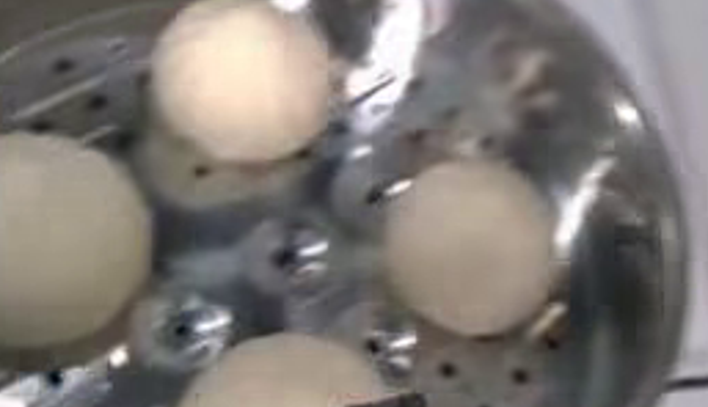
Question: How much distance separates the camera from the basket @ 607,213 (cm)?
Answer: around 37.2 cm

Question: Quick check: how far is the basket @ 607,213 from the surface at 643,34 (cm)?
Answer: around 42.8 cm

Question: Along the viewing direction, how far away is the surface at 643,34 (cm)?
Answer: around 74.7 cm

